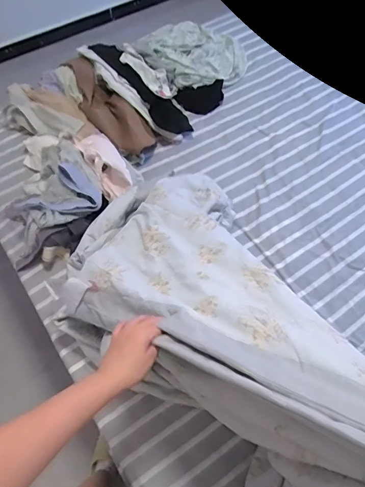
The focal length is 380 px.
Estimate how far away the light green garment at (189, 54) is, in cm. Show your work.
Endpoints: (138, 53), (243, 49)
Physical size ≈ 34.8 cm
Size in the image = sqrt((243 - 138)^2 + (53 - 49)^2) = 105 px
Distance from the camera = focal length * physical size / size in the image = 380 * 34.8 / 105 = 125.9 cm
